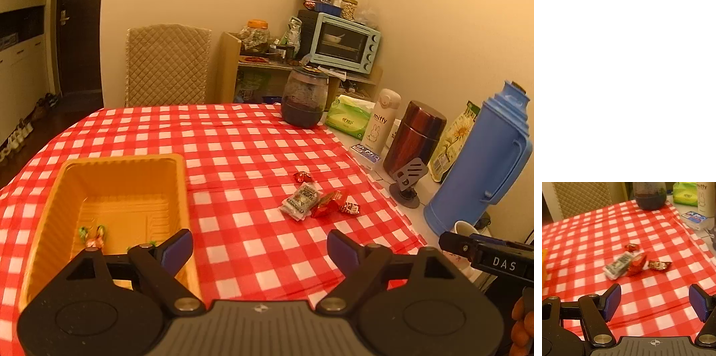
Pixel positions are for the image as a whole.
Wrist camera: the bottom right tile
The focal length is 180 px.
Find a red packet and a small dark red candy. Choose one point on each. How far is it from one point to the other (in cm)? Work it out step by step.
Red packet: pixel (636, 264), depth ~ 37.8 cm
Small dark red candy: pixel (660, 265), depth ~ 41.3 cm
Gap across the image ~ 5.3 cm
Depth gap = 41.3 - 37.8 = 3.5 cm
Straight-line distance = sqrt(gap across the image**2 + depth gap**2) = sqrt(5.3**2 + 3.5**2) = 6.4 cm
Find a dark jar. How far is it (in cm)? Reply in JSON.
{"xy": [649, 188], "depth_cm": 64.4}
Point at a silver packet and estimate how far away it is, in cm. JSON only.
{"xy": [618, 264], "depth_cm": 42.4}
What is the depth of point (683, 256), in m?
0.445
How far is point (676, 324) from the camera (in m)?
0.296
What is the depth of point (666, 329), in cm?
29.0
